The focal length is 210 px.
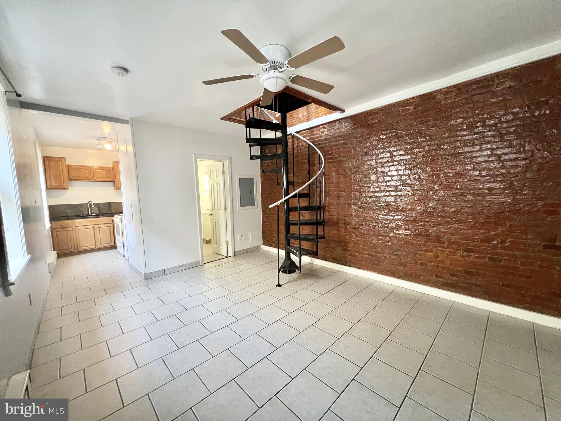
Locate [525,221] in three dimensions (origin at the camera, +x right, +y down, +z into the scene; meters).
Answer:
(2.56, 0.11, 2.18)

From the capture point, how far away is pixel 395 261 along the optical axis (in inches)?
123

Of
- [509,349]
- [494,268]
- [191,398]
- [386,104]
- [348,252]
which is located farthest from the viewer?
[348,252]

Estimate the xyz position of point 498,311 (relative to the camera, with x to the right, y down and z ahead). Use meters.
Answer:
(2.48, 1.15, 2.37)

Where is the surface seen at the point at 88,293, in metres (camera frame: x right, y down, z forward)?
(-2.88, 1.26, 3.14)

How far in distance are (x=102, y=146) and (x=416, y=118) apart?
632 cm

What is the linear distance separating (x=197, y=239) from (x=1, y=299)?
110 inches

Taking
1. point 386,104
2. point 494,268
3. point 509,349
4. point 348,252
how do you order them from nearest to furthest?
point 509,349, point 494,268, point 386,104, point 348,252

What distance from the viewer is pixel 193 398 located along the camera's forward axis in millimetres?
1477

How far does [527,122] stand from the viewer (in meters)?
2.12

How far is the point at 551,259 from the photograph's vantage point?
2.08 metres

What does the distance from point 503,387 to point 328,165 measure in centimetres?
318

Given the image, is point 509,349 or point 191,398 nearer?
point 191,398

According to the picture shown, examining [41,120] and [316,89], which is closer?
[316,89]

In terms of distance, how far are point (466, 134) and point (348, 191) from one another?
161 centimetres

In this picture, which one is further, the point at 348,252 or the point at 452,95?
the point at 348,252

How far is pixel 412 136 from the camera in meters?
2.84

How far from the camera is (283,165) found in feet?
11.5

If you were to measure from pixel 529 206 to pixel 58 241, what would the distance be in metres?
8.39

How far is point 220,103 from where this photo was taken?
119 inches

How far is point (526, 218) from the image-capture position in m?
2.18

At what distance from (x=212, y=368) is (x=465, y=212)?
125 inches

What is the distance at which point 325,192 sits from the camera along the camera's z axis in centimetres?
385
